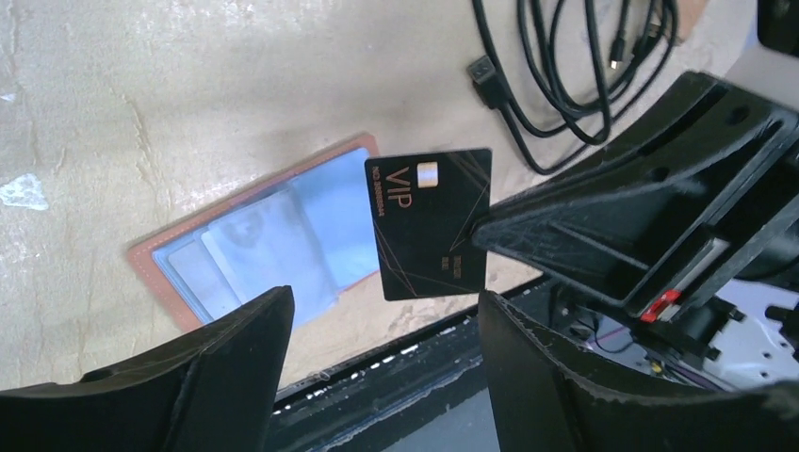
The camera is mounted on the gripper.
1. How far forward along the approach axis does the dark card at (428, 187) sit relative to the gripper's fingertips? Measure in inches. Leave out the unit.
2.0
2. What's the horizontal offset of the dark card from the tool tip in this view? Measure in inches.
right: 0.7
